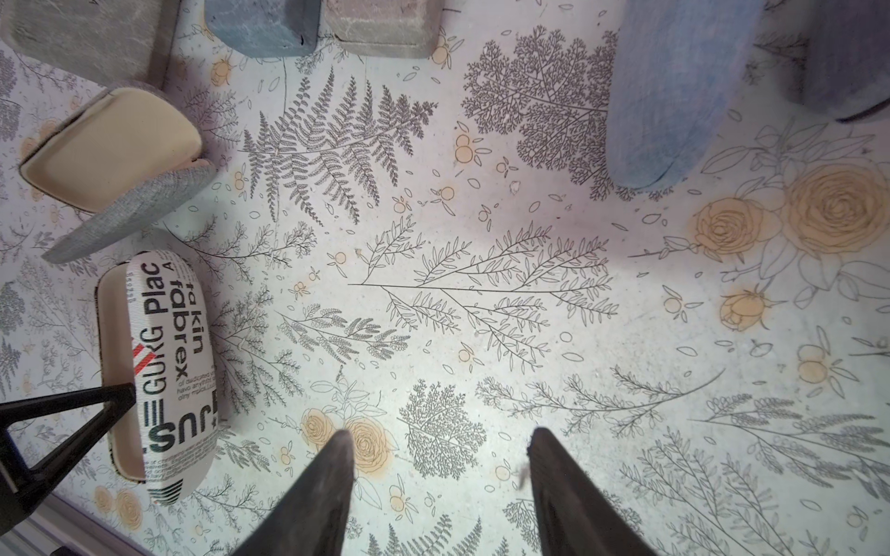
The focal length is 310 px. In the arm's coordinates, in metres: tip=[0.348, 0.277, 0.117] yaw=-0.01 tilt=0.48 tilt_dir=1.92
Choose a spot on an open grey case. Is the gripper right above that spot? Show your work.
Open grey case: at (115, 154)
Going straight down, the gripper lands at: (472, 357)
Offset right in the picture ≈ -0.271 m
Offset up in the picture ≈ 0.133 m
Picture right, in the arm's axes = (cos(yaw), sin(yaw)) = (cos(-0.01), sin(-0.01)) = (1.000, -0.010)
Picture up, in the arm's axes = (-sin(yaw), cos(yaw)) = (0.010, 1.000)
Move = offset right × picture right + offset up × picture up = -0.271 × (1.000, -0.010) + 0.133 × (0.010, 1.000) = (-0.270, 0.136) m
Target = tip + move = (0.348, 0.277) + (-0.270, 0.136) = (0.078, 0.413) m
Distance to move = √((-0.270)² + 0.136²) = 0.302 m
Lined up (within 0.02 m)? 0.302 ≥ 0.02, so no
